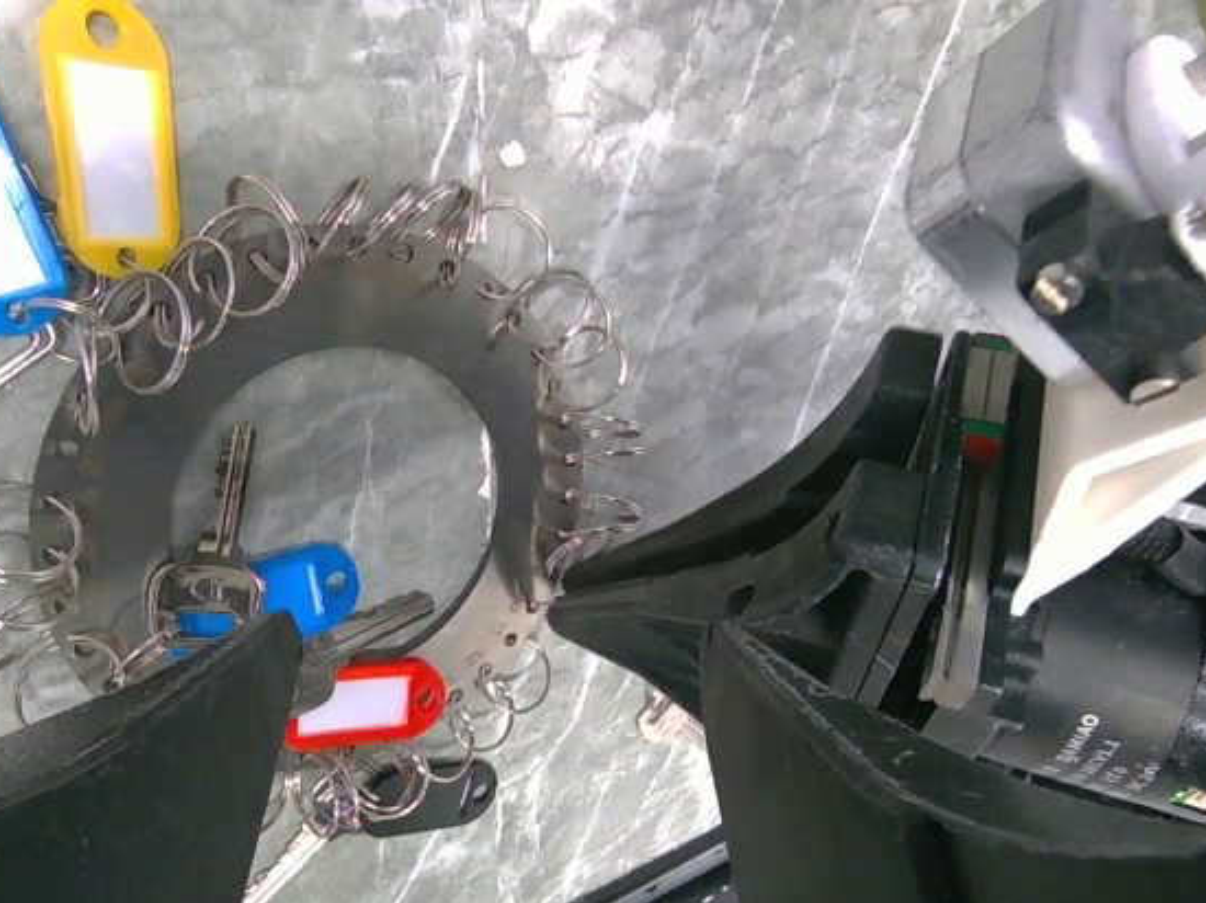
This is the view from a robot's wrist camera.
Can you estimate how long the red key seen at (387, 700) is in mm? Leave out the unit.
38
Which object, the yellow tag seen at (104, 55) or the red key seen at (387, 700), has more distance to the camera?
red key
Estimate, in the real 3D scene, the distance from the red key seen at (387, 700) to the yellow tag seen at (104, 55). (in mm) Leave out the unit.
158
